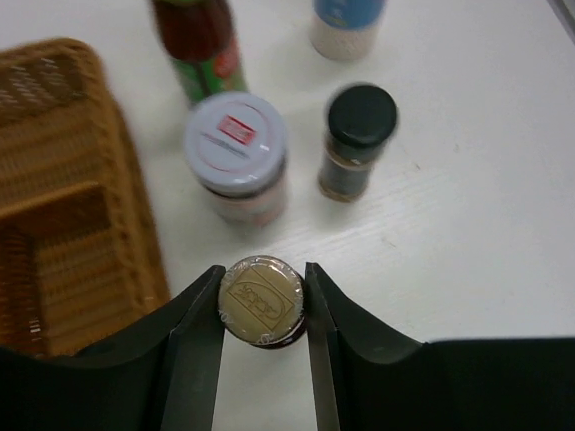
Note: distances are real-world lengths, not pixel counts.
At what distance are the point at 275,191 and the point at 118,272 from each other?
140 mm

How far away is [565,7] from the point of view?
37.3 cm

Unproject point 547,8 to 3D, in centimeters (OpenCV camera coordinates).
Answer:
(23.9, -19.1, 36.7)

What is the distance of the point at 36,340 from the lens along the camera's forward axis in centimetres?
27.2

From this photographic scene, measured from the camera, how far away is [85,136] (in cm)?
32.6

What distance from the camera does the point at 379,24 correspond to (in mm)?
332

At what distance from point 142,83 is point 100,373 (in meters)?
0.354

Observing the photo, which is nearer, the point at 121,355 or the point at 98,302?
the point at 121,355

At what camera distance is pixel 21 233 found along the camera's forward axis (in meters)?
0.284

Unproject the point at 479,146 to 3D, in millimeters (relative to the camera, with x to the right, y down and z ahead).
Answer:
(159, -57, 328)

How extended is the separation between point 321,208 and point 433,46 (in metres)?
0.185

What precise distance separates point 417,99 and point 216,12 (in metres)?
0.189

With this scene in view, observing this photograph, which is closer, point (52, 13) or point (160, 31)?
point (160, 31)

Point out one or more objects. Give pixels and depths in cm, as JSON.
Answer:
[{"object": "tan-capped bottle", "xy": [261, 299], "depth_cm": 12.7}, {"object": "purple-grey-capped jar", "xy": [234, 144], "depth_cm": 22.9}, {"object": "black-capped bottle", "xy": [360, 119], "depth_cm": 22.0}]

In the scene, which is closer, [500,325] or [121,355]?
[121,355]

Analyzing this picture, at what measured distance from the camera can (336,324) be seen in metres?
0.087

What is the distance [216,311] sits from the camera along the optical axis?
12.0 cm

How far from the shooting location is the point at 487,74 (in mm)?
348
